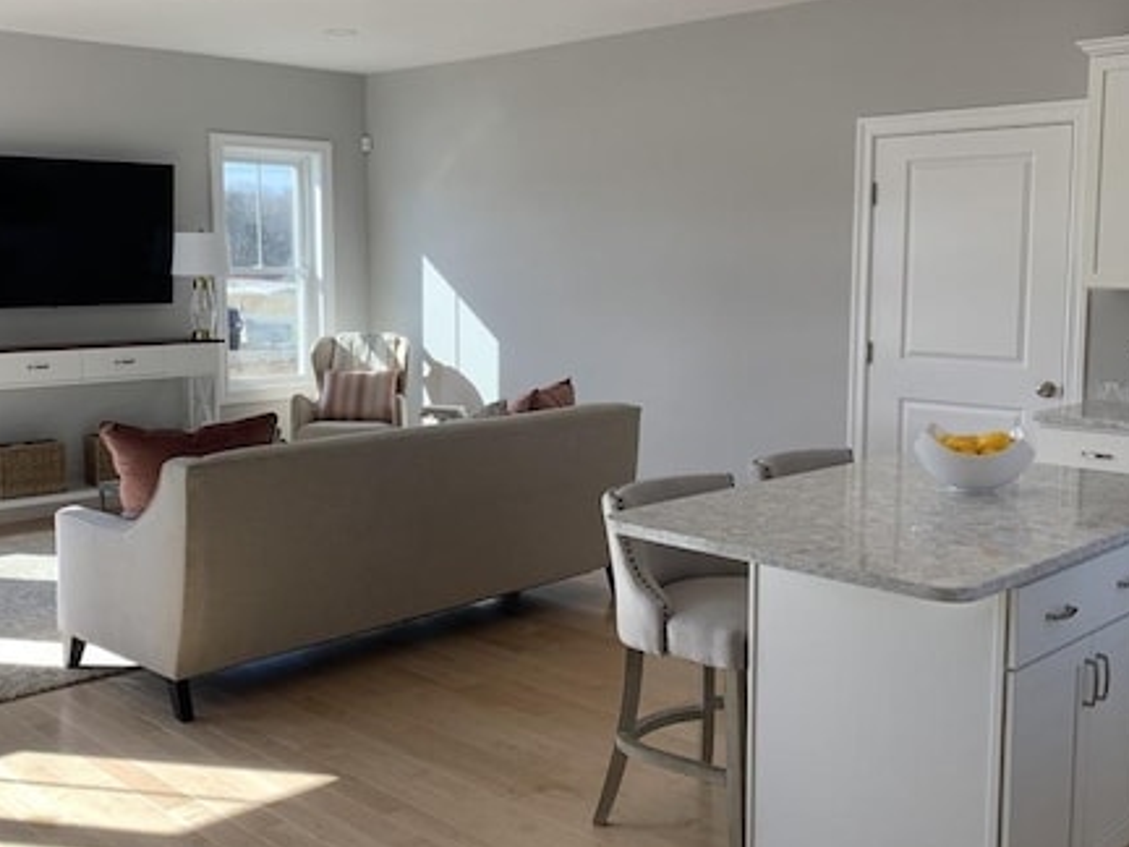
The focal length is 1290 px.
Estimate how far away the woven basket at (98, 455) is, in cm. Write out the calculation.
Edges: (89, 432), (104, 483)
Real span ~ 28.9 cm
Apparent span = sqrt((104 - 89)**2 + (483 - 432)**2) = 53 px
Distance = focal length * real span / apparent span = 1290 * 28.9 / 53 = 703.4 cm
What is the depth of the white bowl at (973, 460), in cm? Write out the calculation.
Edges: (914, 450), (1033, 456)
Real span ~ 28.3 cm
Apparent span = sqrt((1033 - 914)**2 + (456 - 450)**2) = 119 px
Distance = focal length * real span / apparent span = 1290 * 28.3 / 119 = 306.8 cm
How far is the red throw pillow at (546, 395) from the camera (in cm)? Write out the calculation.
Edges: (510, 410), (574, 389)
Real span ~ 27.1 cm
Apparent span = sqrt((574 - 510)**2 + (410 - 389)**2) = 67 px
Distance = focal length * real span / apparent span = 1290 * 27.1 / 67 = 521.8 cm
